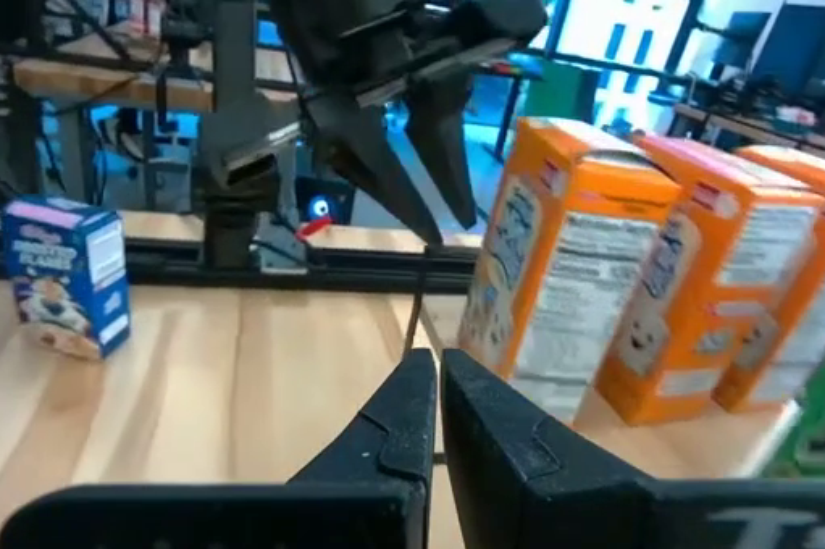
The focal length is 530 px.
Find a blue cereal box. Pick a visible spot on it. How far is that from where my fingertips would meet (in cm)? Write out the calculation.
Where the fingertips would meet: at (448, 376), depth ≈ 10.9 cm
Blue cereal box: at (62, 233), depth ≈ 38.4 cm
Forward = object depth − fingertip depth = 38.4 − 10.9 = 27.5 cm
Right of the fingertips ≈ -25.8 cm
Down from the fingertips ≈ -5.8 cm
Total distance = √(forward² + right² + down²) = √(27.5² + (-25.8)² + (-5.8)²) = 38.2 cm
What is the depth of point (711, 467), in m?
0.23
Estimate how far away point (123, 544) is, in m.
0.04
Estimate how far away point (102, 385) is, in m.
0.41
